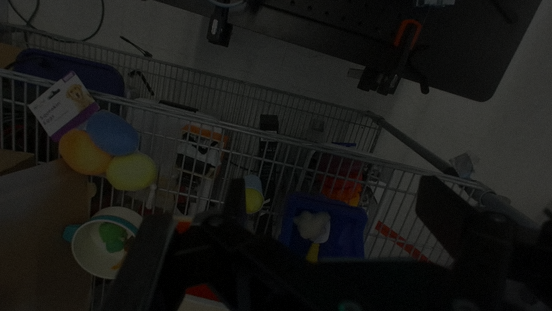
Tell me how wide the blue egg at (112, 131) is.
5.9 centimeters
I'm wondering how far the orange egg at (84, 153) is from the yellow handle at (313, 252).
44.2 centimeters
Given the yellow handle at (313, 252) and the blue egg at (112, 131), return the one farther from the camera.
the yellow handle
